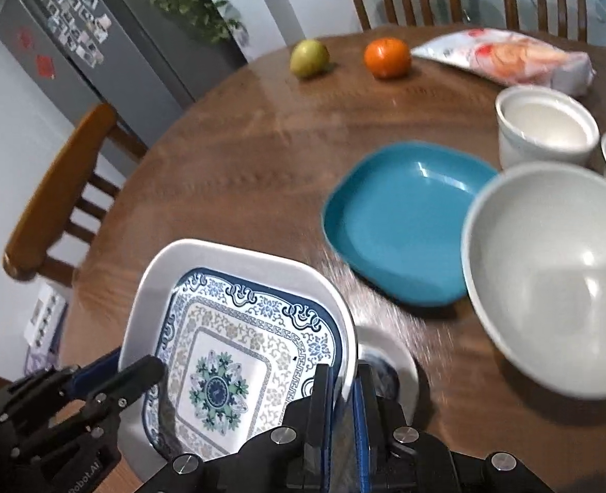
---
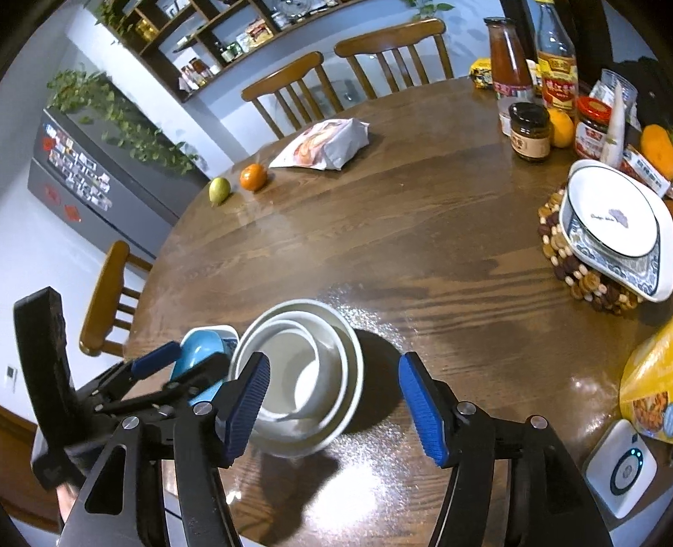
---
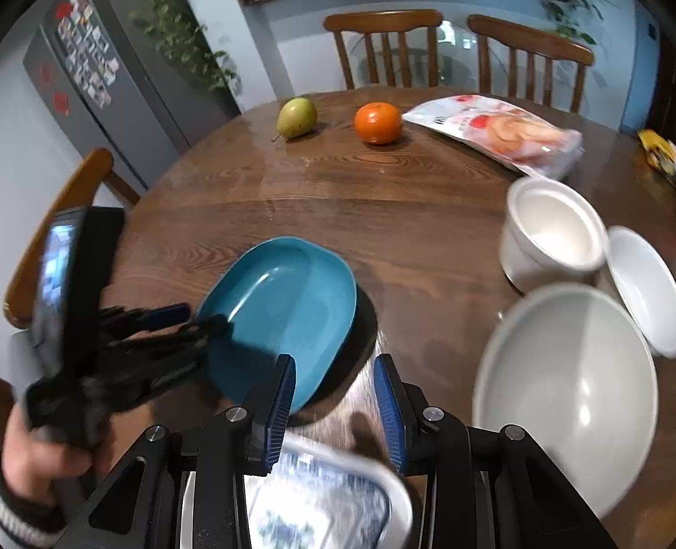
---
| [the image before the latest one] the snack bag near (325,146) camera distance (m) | 0.391 |
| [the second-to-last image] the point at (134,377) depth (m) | 0.162 |
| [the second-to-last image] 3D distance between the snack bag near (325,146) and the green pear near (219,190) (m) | 0.325 |
